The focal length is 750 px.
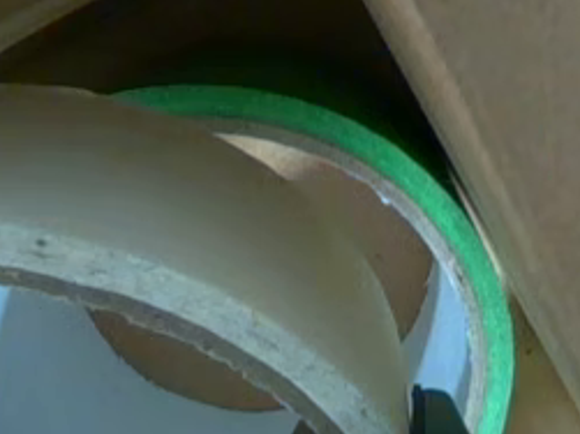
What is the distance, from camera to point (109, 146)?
0.08m

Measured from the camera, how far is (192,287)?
0.236 ft

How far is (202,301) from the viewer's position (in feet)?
0.24

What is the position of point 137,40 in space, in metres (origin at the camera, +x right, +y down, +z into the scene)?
(-0.030, -0.035, 0.151)

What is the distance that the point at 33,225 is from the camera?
0.226ft

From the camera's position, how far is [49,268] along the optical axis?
0.229 feet

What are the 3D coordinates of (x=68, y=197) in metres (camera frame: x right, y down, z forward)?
(-0.020, -0.002, 0.073)

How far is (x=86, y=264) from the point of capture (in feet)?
0.23

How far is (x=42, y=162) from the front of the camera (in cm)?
7.5

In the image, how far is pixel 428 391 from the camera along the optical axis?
90mm

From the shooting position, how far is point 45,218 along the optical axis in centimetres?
7.0

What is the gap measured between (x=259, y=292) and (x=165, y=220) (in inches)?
0.45

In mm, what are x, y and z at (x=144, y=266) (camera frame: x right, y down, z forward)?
(-13, 4, 71)
